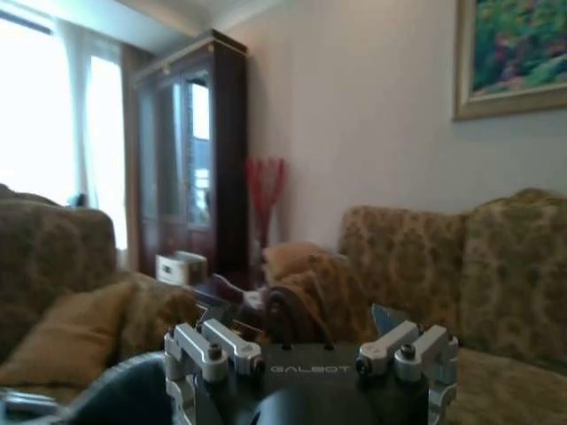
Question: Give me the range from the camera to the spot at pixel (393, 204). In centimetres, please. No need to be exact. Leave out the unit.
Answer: 203

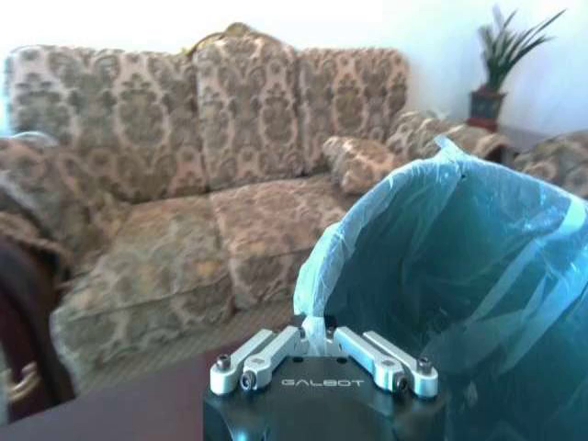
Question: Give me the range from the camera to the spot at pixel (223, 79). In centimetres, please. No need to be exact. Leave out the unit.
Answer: 150

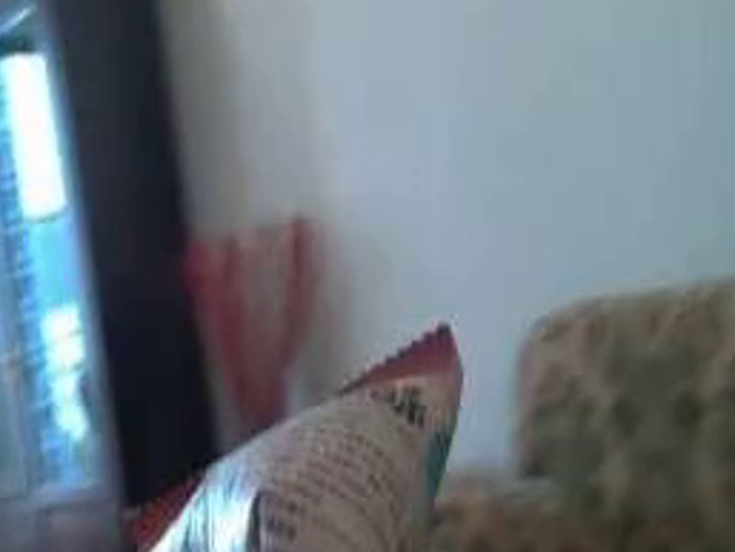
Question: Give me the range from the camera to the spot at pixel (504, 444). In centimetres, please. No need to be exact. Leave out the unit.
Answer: 232

